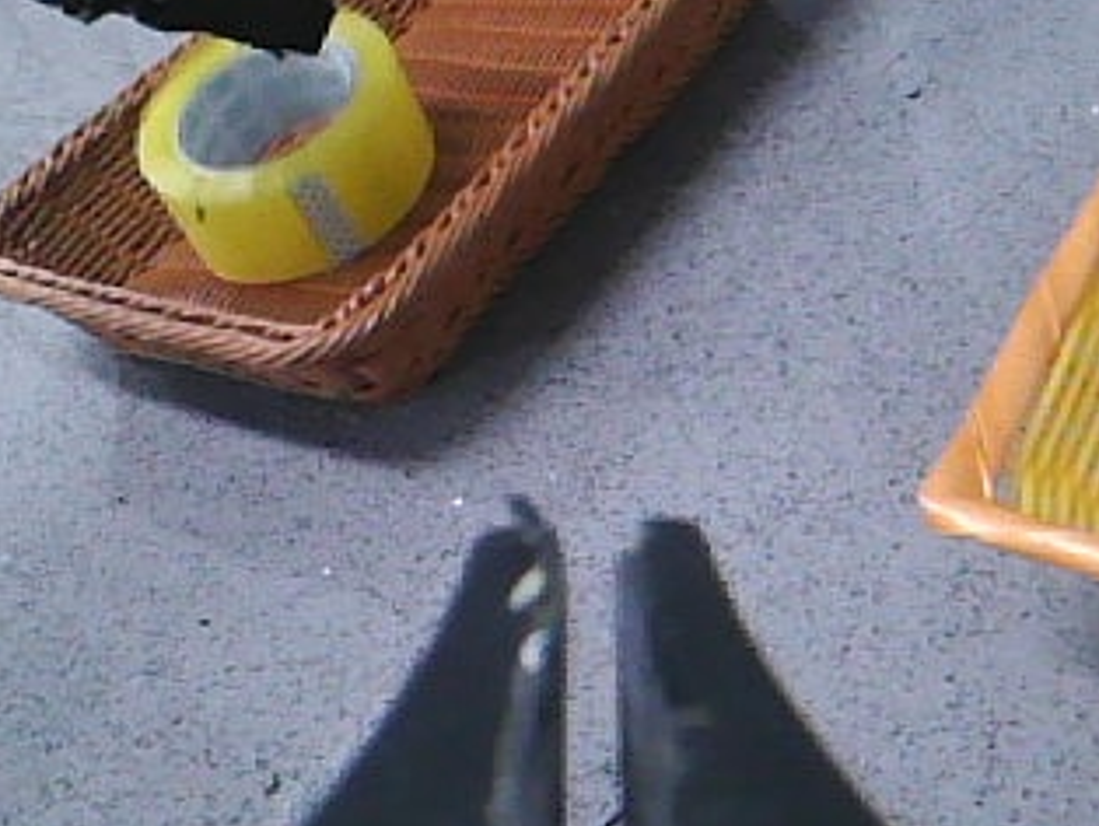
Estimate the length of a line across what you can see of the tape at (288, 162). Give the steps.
True size: about 10.4 cm
Edge pixels: (166, 198), (411, 87)
Size in pixels = sqrt((411 - 166)^2 + (198 - 87)^2) = 269 px
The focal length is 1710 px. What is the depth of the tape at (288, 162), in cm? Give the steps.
Distance = focal length * true size / size in pixels = 1710 * 10.4 / 269 = 66.1 cm
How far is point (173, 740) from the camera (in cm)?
52.2
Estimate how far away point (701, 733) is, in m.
0.084
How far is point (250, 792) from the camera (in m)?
0.494
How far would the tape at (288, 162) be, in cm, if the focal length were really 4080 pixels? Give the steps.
Distance = focal length * true size / size in pixels = 4080 * 10.4 / 269 = 157.7 cm
